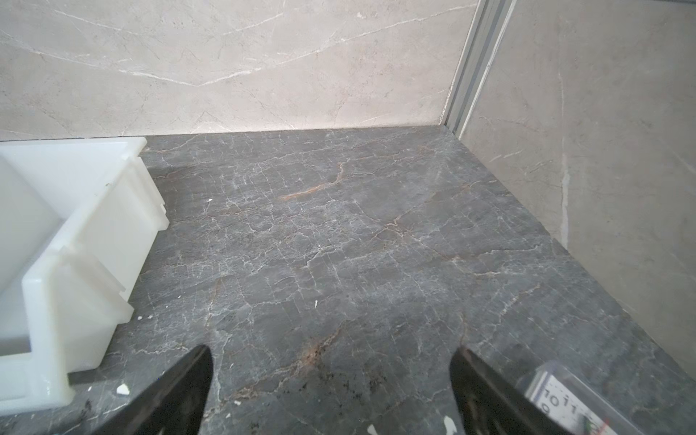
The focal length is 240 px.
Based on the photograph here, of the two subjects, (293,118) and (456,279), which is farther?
(293,118)

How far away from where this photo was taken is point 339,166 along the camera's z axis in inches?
13.39

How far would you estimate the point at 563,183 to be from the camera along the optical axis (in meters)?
0.28

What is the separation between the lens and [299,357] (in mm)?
173

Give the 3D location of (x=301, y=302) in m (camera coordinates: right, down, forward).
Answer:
(-0.028, 0.066, 0.202)

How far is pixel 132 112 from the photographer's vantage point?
38.6cm

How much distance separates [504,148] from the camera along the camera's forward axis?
1.151 feet

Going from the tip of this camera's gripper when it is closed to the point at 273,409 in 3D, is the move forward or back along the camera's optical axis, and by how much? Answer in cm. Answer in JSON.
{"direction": "forward", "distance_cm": 5.9}

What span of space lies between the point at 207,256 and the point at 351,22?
0.35 metres

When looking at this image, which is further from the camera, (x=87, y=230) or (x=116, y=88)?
(x=116, y=88)

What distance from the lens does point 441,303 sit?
20.4 cm

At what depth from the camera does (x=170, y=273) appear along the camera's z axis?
217 millimetres

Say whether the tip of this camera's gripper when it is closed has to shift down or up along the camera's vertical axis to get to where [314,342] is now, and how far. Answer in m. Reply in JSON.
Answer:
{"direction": "down", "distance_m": 0.037}

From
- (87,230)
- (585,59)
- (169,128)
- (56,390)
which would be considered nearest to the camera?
(56,390)

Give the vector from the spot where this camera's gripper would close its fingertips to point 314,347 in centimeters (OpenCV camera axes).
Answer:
(-1.4, 3.9, 8.4)

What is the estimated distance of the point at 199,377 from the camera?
8.7 centimetres

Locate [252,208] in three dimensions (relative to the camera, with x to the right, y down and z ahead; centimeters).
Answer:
(-9.3, -0.9, 27.6)

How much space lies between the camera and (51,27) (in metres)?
0.31

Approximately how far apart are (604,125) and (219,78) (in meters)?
0.47

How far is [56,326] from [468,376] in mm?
199

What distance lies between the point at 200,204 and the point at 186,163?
0.307ft

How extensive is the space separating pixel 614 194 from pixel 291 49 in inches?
16.33

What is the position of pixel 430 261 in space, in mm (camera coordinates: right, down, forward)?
(91, 40, 232)

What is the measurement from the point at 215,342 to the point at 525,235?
0.31m

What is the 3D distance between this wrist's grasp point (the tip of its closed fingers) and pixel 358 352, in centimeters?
9.4

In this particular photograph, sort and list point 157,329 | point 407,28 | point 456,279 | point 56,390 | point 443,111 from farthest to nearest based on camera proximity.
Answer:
1. point 443,111
2. point 407,28
3. point 456,279
4. point 157,329
5. point 56,390

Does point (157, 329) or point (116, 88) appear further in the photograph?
point (116, 88)
